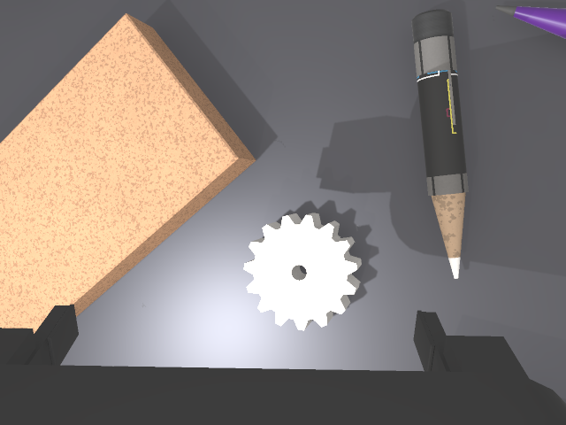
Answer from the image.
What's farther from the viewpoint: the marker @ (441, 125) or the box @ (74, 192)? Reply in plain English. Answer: The box lies farther out.
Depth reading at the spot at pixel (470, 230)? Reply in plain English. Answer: It's roughly 226 millimeters from the lens.
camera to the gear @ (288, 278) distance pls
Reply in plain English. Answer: It's about 233 millimeters away.
